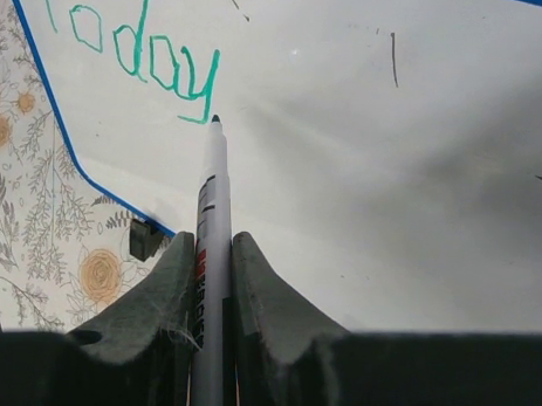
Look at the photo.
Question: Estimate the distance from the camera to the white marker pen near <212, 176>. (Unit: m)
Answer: 0.158m.

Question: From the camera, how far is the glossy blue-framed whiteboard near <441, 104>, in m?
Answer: 0.158m.

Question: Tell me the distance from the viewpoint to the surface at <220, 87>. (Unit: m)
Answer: 0.209m.

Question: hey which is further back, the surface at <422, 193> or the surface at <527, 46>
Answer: The surface at <422, 193>.

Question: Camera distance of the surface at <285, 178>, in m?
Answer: 0.228m.

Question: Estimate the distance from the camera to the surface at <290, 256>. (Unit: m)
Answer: 0.272m.

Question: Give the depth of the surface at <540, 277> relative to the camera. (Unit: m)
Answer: 0.186m.

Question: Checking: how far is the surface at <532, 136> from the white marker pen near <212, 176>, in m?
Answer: 0.094m.

